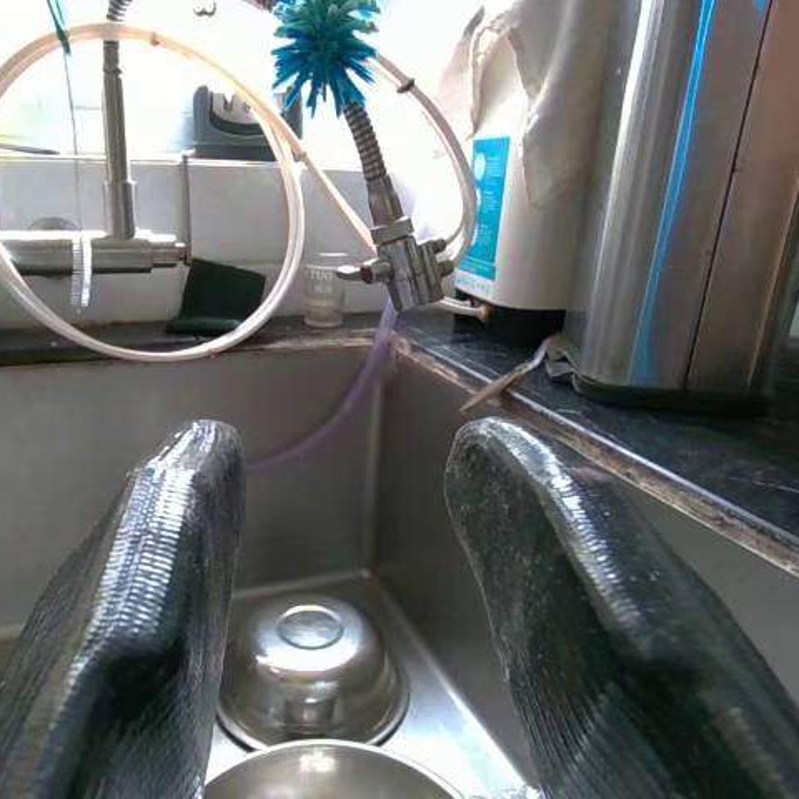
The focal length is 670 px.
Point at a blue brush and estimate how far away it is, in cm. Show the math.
Position in the image: (323, 54)
Edge pixels: (275, 58), (372, 58)
Apparent size = 372 - 275 = 97 px
True size ~ 5.1 cm
Depth = focal length * true size / apparent size = 670 * 5.1 / 97 = 35.2 cm
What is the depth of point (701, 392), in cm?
37.4
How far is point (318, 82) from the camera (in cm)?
34.7
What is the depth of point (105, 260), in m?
0.47
